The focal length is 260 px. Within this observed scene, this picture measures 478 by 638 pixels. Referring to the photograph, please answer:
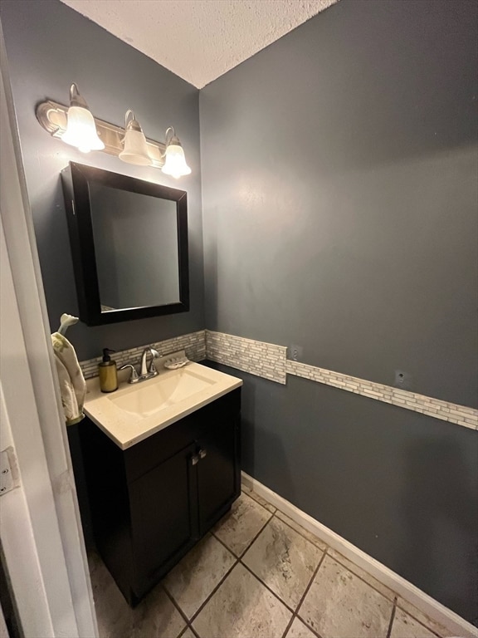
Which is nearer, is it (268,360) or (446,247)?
(446,247)

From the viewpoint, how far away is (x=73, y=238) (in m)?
1.06

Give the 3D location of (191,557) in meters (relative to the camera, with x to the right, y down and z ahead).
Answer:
(-0.24, 1.18, 1.28)

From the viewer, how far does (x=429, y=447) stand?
994 mm

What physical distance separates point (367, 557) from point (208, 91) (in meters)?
2.45

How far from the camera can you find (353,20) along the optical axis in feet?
3.10

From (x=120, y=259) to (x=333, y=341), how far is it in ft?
3.45

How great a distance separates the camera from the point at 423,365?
97cm

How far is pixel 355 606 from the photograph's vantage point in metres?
1.10

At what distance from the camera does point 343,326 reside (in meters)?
1.13

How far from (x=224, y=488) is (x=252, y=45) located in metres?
2.12

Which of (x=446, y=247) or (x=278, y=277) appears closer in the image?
(x=446, y=247)

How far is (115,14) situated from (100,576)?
2.38 m

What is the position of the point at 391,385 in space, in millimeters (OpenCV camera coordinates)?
(613, 266, 1042)

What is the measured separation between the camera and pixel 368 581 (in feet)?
3.88

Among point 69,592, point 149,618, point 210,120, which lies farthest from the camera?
point 210,120

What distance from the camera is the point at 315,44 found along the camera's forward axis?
1.04 m

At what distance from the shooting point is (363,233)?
103 cm

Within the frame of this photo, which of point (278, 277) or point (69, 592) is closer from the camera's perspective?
point (69, 592)

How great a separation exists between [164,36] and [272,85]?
49 cm

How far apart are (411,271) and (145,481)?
1257 mm

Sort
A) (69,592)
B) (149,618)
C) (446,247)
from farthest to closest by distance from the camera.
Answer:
(149,618), (446,247), (69,592)

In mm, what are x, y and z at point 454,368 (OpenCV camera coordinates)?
(757, 174, 911)
